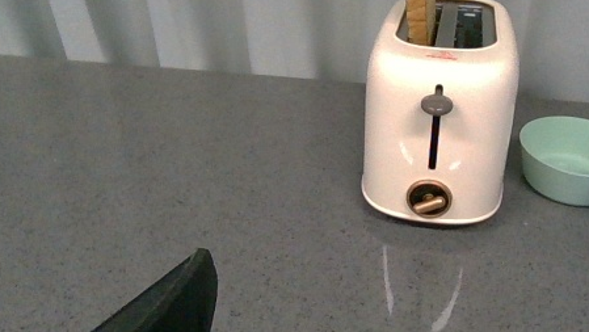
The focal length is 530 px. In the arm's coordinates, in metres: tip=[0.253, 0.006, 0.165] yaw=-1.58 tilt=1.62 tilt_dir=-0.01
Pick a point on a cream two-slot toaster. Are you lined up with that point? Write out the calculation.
Cream two-slot toaster: pixel (440, 101)
Going straight down, the gripper lands: below the image
Gap right in the image ≈ 0.043 m
Gap up in the image ≈ 0.285 m
Image right, in the arm's axes = (cos(yaw), sin(yaw)) = (cos(-1.58), sin(-1.58)) = (-0.009, -1.000)
Image up, in the arm's axes = (-sin(yaw), cos(yaw)) = (1.000, -0.009)
Move = gap right × image right + gap up × image up = 0.043 × (-0.009, -1.000) + 0.285 × (1.000, -0.009) = (0.285, -0.046) m
Goal = tip + move = (0.253, 0.006) + (0.285, -0.046) = (0.538, -0.040) m
Length of the move = √(0.285² + (-0.046)²) = 0.289 m
Lined up (within 0.02 m)? 0.289 ≥ 0.02, so no
